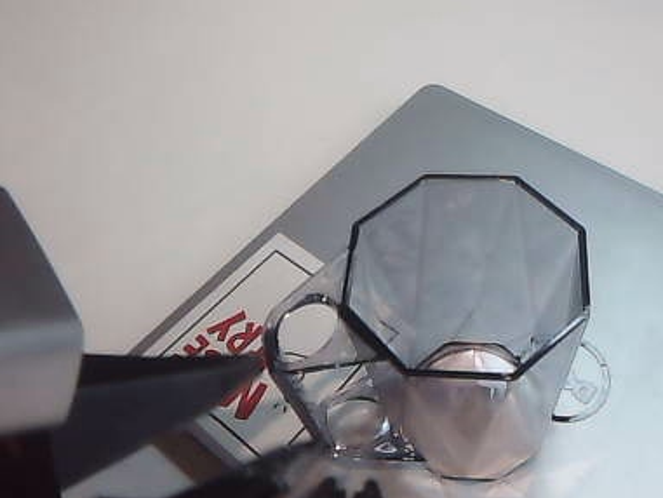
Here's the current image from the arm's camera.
Judging by depth only, is the surface at (103, 222) nearer to the viewer than the surface at (439, 458)? True or false?
=> False
Tell me: the surface at (345, 241) or the surface at (599, 382), which is nearer the camera?
=> In the comparison between the surface at (345, 241) and the surface at (599, 382), the closer to the camera is the surface at (599, 382).
Tell me how far it is between the surface at (89, 25) and the surface at (307, 241).
=> The 3D distance between the surface at (89, 25) and the surface at (307, 241) comes to 27.0cm.
What's the camera's distance to the surface at (307, 241)?
=> The surface at (307, 241) sits 39.4cm from the camera.
Would you say the surface at (89, 25) or the surface at (307, 255) is farther from the camera?
=> Comparing the surface at (307, 255) and the surface at (89, 25), the more distant object is the surface at (89, 25).
